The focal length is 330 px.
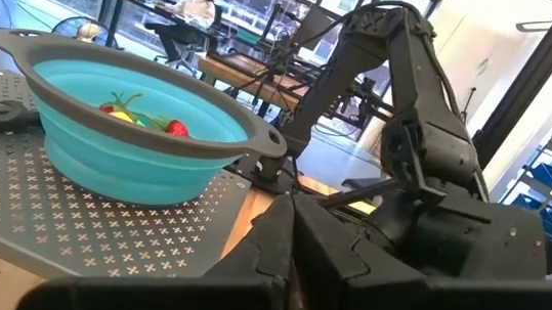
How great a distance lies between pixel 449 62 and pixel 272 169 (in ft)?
12.592

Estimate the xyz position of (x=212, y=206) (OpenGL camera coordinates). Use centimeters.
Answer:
(-6.0, -4.8, -31.1)

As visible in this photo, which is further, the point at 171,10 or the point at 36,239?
the point at 171,10

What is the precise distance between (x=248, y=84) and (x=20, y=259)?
1692 mm

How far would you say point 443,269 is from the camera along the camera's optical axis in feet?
0.760

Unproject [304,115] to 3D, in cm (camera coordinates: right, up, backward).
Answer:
(5.2, 7.4, -61.4)

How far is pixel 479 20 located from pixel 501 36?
28.8 cm

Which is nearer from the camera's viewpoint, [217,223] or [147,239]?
[147,239]

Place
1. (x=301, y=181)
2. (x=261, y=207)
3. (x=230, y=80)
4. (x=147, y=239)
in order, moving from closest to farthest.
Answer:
(x=147, y=239) → (x=261, y=207) → (x=301, y=181) → (x=230, y=80)

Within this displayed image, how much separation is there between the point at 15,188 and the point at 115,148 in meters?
0.081

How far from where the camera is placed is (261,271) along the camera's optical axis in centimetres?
5.9

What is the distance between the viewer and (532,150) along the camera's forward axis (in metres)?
3.688

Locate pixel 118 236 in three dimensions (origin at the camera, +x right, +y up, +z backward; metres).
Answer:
(-0.109, -0.056, -0.225)

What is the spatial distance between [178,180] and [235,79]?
163.1cm

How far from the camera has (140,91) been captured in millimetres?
359

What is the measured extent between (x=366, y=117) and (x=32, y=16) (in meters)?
3.567

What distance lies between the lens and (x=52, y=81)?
0.896 feet

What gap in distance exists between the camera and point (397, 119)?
1.026 ft

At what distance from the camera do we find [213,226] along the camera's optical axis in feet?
0.928

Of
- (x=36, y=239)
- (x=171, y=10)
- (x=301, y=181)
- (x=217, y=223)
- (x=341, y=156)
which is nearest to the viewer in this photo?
(x=36, y=239)

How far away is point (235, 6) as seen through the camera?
3.655m

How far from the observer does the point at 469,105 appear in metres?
3.903

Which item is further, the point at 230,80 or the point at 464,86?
the point at 464,86
